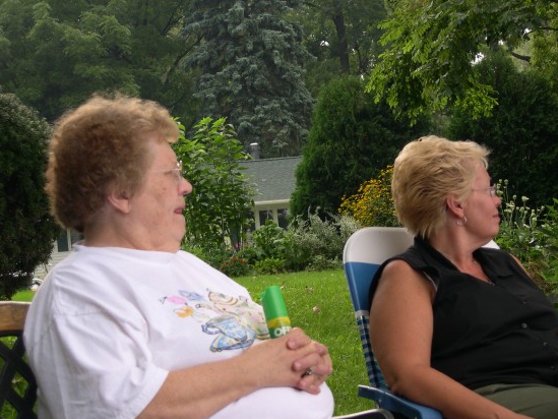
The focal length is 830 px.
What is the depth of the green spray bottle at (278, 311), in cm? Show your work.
Opposite edges: (269, 286), (281, 336)
Real size ~ 13.7 cm
Apparent size = sqrt((281 - 269)**2 + (336 - 286)**2) = 51 px
Depth = focal length * real size / apparent size = 830 * 13.7 / 51 = 223.0 cm
